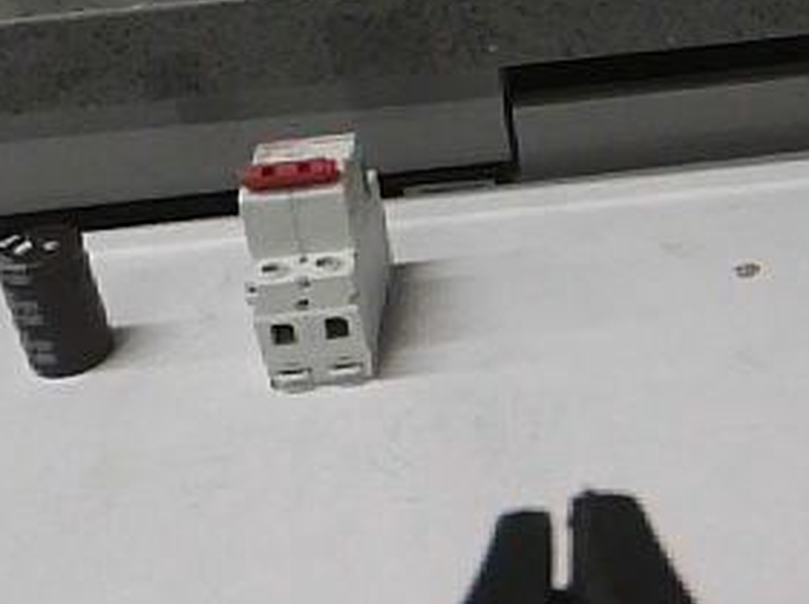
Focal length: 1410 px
longest extent of the cylinder (centimeters): 5.3
